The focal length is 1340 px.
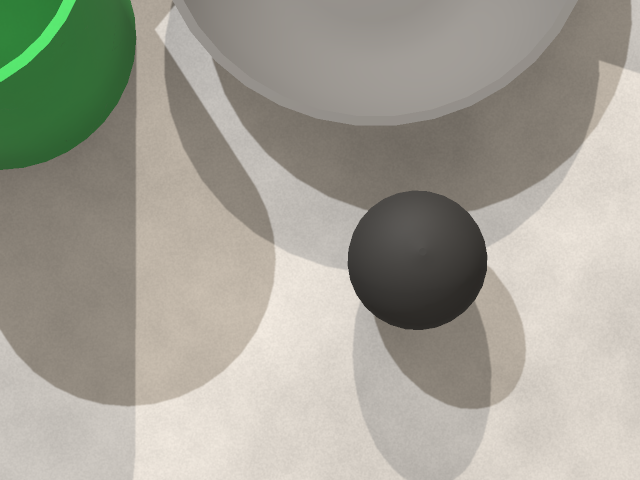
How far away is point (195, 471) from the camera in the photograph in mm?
425

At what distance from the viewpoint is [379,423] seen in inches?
16.81

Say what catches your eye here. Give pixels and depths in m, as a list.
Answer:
- ball (417, 260): 0.391 m

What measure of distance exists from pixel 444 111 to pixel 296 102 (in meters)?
0.045

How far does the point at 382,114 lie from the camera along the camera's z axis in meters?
0.410

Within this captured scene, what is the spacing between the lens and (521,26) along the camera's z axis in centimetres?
42.5

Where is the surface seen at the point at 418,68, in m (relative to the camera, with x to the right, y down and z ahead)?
(0.032, -0.055, 0.432)

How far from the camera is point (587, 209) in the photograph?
43.6 cm

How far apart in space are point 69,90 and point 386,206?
9.9 centimetres

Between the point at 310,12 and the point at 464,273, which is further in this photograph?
the point at 310,12

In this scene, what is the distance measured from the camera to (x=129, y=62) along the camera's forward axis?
43.5 cm

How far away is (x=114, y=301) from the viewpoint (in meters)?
0.431

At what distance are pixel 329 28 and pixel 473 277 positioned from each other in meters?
0.100

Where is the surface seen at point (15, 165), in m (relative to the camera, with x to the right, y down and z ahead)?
(-0.098, -0.024, 0.432)

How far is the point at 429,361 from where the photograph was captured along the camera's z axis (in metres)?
0.430

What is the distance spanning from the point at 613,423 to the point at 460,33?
13.5 centimetres

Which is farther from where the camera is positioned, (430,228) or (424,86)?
(424,86)
